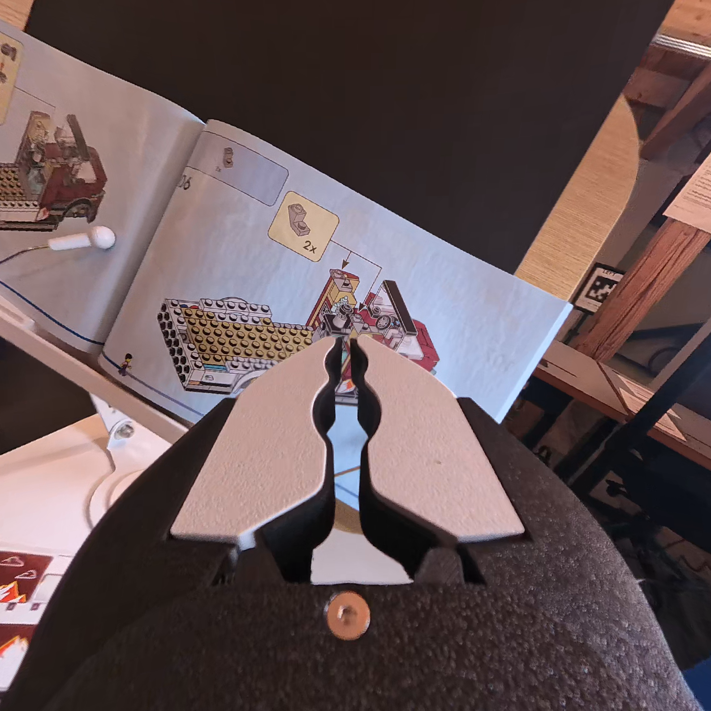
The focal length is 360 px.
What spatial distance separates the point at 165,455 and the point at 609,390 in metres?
1.62

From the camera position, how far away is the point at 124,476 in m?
0.30

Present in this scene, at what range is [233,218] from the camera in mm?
160

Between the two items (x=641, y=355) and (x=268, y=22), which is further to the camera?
(x=641, y=355)

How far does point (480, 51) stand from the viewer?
0.15 m

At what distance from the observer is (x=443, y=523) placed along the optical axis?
65 millimetres

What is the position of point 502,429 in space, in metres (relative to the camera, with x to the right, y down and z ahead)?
(0.035, 0.018, 0.086)

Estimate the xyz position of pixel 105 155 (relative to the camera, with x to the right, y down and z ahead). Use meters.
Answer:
(-0.122, -0.097, 0.175)

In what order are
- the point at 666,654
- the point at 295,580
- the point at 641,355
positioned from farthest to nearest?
the point at 641,355
the point at 295,580
the point at 666,654

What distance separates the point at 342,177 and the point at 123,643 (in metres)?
0.17

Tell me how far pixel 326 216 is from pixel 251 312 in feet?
0.18

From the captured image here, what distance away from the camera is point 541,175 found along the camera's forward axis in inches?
6.10

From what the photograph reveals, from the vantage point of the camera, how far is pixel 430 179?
159 millimetres

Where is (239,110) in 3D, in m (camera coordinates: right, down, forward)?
(-0.054, -0.114, 0.170)

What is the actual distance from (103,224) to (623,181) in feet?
0.77

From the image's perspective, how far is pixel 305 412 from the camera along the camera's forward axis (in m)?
0.09

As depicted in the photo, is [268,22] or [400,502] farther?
[268,22]

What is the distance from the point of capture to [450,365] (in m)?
0.16

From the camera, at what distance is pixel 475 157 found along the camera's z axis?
6.18 inches

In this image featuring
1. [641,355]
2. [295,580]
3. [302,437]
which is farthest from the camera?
[641,355]

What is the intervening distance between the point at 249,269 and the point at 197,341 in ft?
0.14

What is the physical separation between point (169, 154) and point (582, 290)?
2729 millimetres
